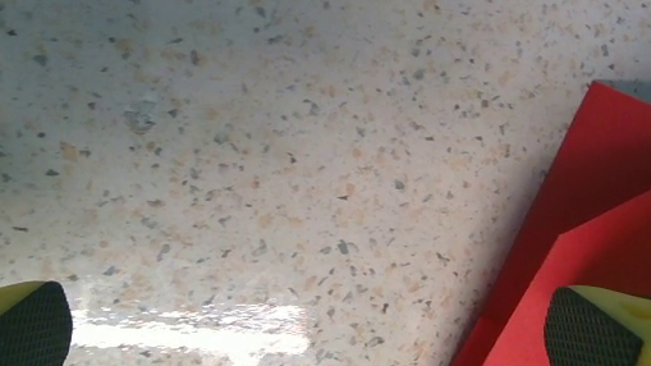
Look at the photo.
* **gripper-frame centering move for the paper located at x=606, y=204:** right by 10.7 cm, then down by 3.2 cm
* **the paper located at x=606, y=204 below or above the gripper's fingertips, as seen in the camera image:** above
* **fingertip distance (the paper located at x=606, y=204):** 13.7 cm
